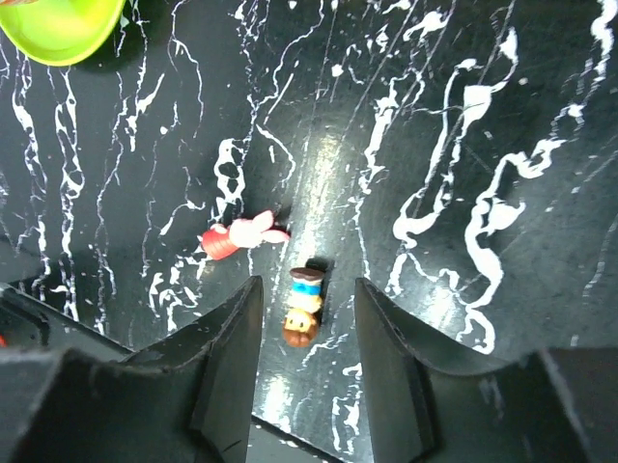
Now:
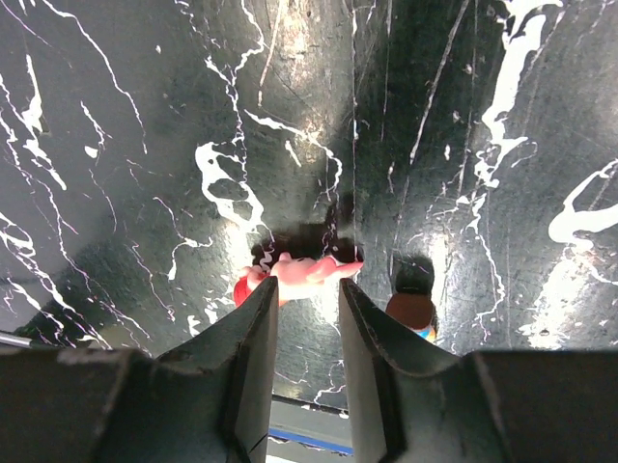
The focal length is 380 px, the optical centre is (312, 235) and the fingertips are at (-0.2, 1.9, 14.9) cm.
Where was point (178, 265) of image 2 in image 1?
[173, 222]
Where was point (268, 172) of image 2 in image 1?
[255, 162]
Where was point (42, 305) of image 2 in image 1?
[47, 246]
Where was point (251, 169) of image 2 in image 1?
[247, 159]
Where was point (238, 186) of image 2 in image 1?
[236, 169]
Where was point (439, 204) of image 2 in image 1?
[339, 200]
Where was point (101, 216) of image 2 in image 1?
[143, 174]
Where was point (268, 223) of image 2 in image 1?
[244, 197]
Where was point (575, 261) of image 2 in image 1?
[407, 255]
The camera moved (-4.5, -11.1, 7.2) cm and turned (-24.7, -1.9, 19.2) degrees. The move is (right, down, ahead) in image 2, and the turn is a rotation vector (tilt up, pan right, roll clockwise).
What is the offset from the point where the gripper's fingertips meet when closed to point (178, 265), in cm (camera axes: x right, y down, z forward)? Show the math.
Same point in image 1: (173, 222)
Lens distortion: small
Without the rotation = (173, 222) rotated by (24.7, 1.9, -19.2) degrees = (151, 100)
Parallax in y = 100 - 265 = -165 px
Pixels from centre = 100 - 235 = -135 px
Depth = (focal length * move down - pixels from centre * move ahead) / parallax = (380 * (-11.1) - (-135) * 7.2) / (-165) = (-4218 - (-972)) / (-165) = -3246 / (-165) = 19.7 cm
Right of the camera = (x - centre x) * depth / focal length = (178 - 312) * 19.7 / 380 = -6.9 cm
Down from the camera = (y - centre y) * depth / focal length = (265 - 235) * 19.7 / 380 = 1.6 cm
From the fingertips = (right, down, depth) - fingertips = (-6.9, 1.6, 19.7) - (-0.2, 1.9, 14.9) = (-6.7, -0.3, 4.8) cm
Between the fingers? no
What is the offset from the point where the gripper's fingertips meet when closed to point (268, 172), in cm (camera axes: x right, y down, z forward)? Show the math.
Same point in image 1: (255, 162)
Lens distortion: small
Without the rotation = (255, 162) rotated by (24.7, 1.9, -19.2) degrees = (203, -4)
Parallax in y = -4 - 172 = -176 px
Pixels from centre = -4 - 235 = -239 px
Depth = (focal length * move down - pixels from centre * move ahead) / parallax = (380 * (-11.1) - (-239) * 7.2) / (-176) = (-4218 - (-1720.8)) / (-176) = -2497.2 / (-176) = 14.2 cm
Right of the camera = (x - centre x) * depth / focal length = (268 - 312) * 14.2 / 380 = -1.6 cm
Down from the camera = (y - centre y) * depth / focal length = (172 - 235) * 14.2 / 380 = -2.4 cm
From the fingertips = (right, down, depth) - fingertips = (-1.6, -2.4, 14.2) - (-0.2, 1.9, 14.9) = (-1.4, -4.3, -0.7) cm
Between the fingers? no
